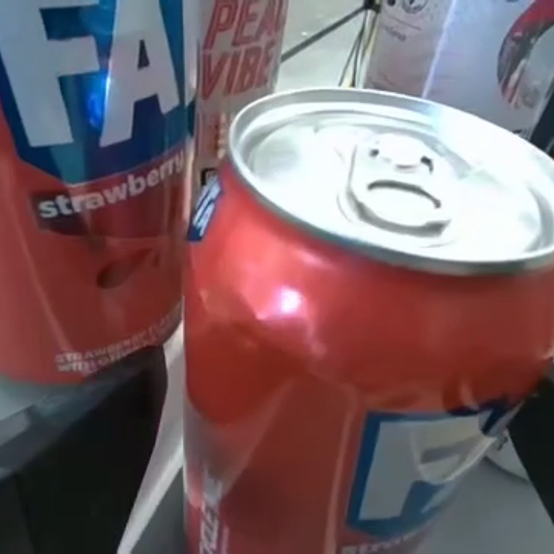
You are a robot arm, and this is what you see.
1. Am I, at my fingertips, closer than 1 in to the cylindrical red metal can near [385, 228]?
no
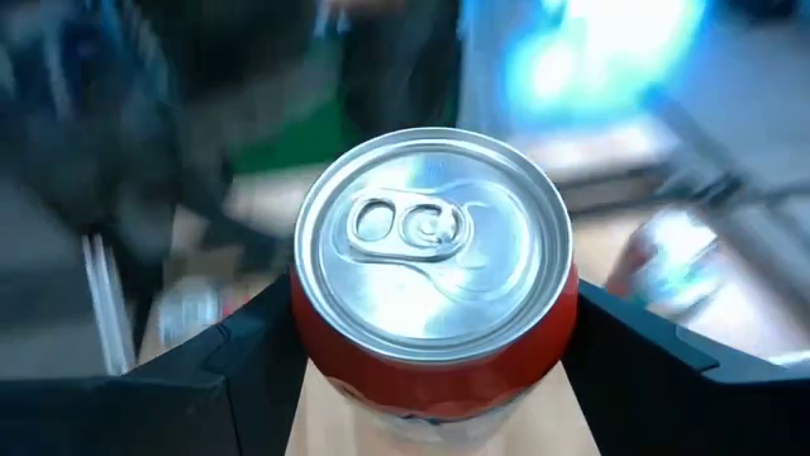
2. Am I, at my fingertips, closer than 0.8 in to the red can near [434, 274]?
no
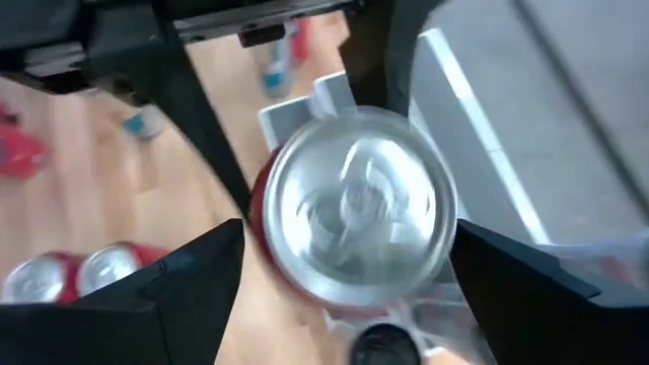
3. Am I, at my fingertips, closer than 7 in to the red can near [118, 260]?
no
